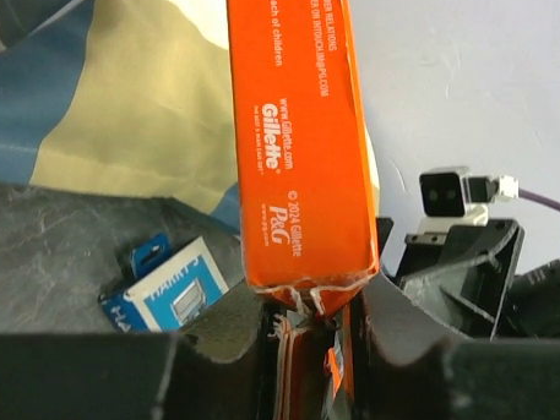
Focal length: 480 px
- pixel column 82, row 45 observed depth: 10.6 in
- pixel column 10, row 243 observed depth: 14.3 in
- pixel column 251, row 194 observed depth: 3.4 in
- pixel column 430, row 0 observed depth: 28.9 in
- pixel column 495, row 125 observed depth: 27.7 in
